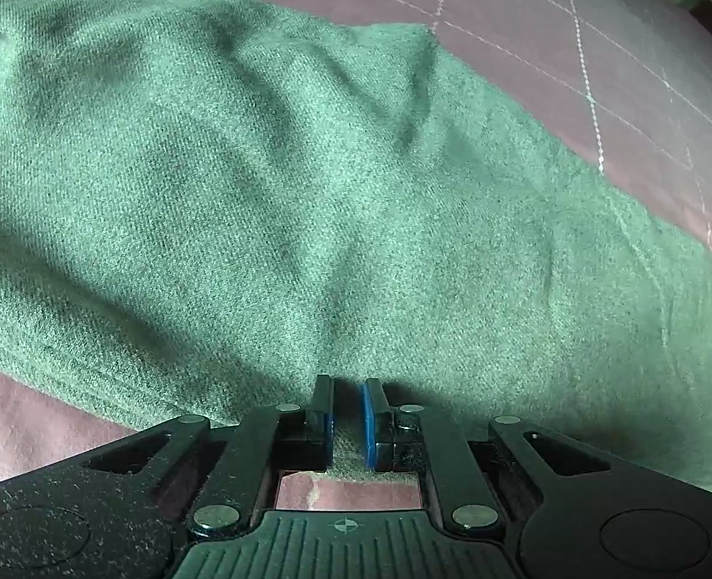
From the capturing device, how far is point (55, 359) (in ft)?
0.401

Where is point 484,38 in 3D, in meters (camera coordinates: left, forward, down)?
(-0.104, 0.301, -0.202)

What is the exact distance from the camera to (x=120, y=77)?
0.167 meters

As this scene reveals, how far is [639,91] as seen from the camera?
14.27 inches

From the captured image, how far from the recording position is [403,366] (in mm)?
164

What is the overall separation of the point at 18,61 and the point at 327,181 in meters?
0.164

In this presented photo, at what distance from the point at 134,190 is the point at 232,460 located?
0.126 metres

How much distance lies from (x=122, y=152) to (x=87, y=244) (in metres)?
0.044

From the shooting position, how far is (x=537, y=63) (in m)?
0.310

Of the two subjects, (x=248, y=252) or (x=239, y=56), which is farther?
(x=239, y=56)

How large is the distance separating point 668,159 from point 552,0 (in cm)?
23.2

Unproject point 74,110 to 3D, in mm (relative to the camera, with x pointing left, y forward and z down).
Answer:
(129, 159, -82)

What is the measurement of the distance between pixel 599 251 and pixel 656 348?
2.66 inches

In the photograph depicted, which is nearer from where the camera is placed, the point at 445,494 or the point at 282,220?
the point at 445,494

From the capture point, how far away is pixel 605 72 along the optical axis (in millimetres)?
348

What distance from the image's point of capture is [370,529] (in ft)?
0.193

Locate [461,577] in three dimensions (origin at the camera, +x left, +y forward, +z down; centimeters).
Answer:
(-1.4, 4.8, 3.9)

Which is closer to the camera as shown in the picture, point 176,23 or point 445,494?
point 445,494

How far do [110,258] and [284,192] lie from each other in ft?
0.248

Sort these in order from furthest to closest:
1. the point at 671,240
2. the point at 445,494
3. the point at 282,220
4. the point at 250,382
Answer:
the point at 671,240, the point at 282,220, the point at 250,382, the point at 445,494

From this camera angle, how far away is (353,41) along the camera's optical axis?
22.9 cm

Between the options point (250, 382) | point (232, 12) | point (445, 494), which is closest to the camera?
point (445, 494)

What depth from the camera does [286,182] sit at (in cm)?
18.0
